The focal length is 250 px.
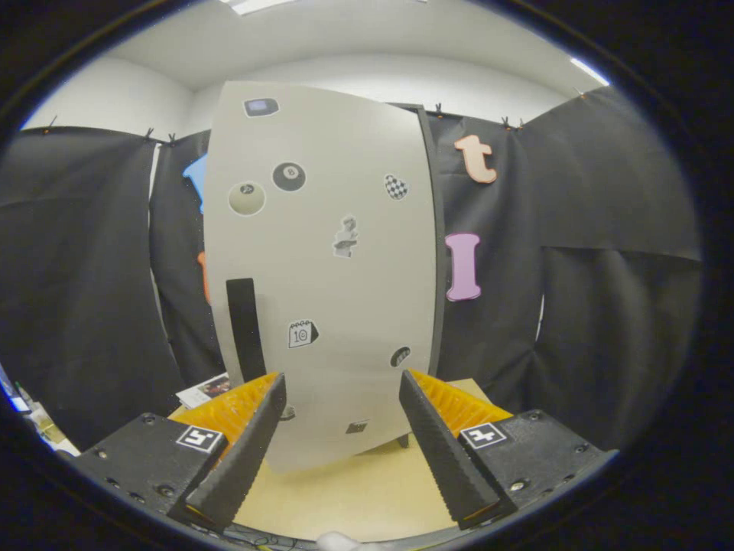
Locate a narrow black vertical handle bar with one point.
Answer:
(245, 329)

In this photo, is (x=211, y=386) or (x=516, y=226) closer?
(x=211, y=386)

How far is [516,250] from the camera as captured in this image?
92.3 cm

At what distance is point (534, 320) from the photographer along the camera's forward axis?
936 mm

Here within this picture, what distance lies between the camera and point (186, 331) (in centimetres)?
82.5

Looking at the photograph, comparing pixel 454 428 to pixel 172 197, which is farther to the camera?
pixel 172 197

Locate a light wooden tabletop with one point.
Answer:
[342, 497]

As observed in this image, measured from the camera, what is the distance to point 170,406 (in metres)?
0.686

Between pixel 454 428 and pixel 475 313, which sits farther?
pixel 475 313

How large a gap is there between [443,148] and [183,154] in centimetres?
117.1

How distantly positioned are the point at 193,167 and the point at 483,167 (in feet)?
4.136

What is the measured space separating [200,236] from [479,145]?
1.287m

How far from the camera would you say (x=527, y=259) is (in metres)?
0.922

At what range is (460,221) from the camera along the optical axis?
0.928m

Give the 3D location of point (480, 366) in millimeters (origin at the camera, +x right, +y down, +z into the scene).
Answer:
(536, 466, 971)

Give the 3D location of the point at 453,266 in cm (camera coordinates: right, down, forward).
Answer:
(34.9, -4.0, 94.4)

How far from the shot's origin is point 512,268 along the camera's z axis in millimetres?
930

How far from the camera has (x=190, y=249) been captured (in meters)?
0.805
